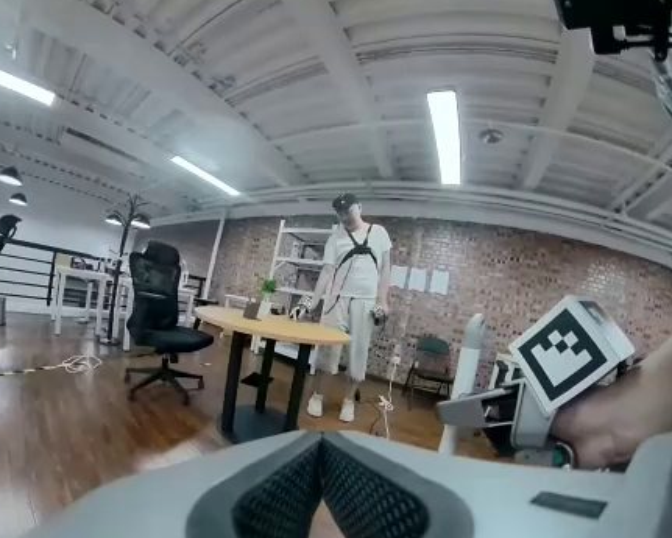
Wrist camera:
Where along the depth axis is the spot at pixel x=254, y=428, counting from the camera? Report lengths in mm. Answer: About 1847 millimetres
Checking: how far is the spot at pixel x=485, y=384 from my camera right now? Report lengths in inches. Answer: About 143.0 inches
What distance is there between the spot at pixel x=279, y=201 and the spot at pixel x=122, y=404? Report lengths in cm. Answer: About 597.8 centimetres
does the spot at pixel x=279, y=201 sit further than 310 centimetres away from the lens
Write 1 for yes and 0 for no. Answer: 1
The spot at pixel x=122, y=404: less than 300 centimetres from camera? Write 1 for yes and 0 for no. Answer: 1
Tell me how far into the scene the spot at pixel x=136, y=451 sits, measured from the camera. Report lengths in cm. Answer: About 105.5 centimetres
